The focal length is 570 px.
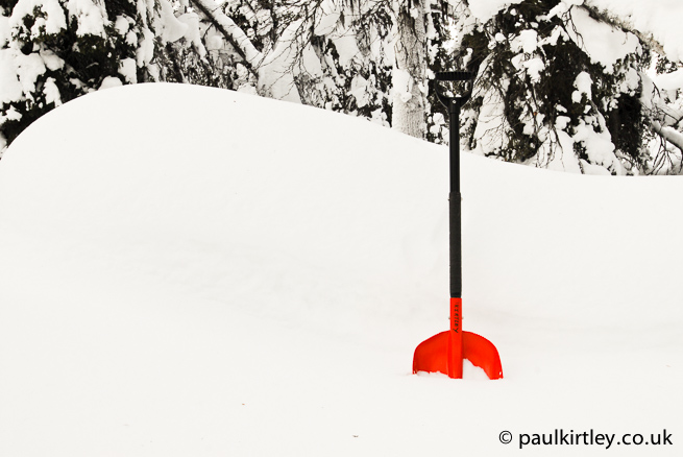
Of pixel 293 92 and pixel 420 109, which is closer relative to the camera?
pixel 420 109

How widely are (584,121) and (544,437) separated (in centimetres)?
467

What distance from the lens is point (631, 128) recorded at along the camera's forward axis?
20.8 ft

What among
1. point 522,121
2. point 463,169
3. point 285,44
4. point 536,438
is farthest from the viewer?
point 285,44

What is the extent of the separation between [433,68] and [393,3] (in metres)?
5.31

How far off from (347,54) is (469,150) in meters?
3.02

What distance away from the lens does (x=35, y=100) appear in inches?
224

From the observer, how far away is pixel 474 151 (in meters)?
6.99

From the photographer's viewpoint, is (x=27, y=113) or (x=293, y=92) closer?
(x=27, y=113)

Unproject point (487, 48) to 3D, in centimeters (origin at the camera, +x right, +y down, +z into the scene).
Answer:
(153, -189, 596)

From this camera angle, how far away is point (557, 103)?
229 inches

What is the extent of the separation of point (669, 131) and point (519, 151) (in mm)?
1693

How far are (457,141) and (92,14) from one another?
4518mm

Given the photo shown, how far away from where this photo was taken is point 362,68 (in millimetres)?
10203

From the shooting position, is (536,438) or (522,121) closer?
(536,438)

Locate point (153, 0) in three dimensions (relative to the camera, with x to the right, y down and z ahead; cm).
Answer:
(-213, -259, 645)

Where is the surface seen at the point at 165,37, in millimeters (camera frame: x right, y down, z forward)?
(-2262, -2456, 7277)

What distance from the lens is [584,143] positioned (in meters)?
5.84

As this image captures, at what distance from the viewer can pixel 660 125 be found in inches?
249

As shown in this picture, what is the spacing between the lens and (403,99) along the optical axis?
5.81 meters

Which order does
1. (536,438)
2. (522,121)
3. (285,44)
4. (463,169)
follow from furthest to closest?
(285,44), (522,121), (463,169), (536,438)

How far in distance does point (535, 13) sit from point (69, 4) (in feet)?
15.1

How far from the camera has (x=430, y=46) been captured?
993 centimetres
